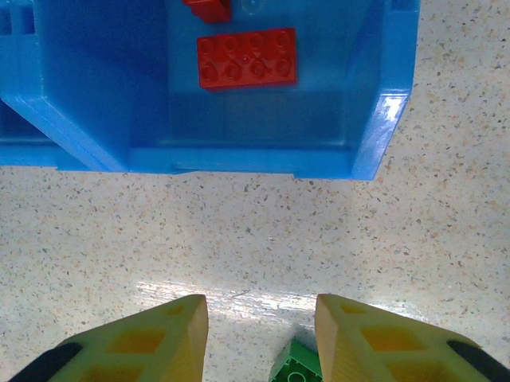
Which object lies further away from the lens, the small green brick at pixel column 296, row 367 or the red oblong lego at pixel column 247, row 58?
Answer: small green brick
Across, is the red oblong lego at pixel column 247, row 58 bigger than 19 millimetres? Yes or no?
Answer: Yes.
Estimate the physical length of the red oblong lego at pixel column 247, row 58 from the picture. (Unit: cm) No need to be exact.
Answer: 6
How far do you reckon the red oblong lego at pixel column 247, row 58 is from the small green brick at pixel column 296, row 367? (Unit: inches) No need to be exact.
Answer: 9
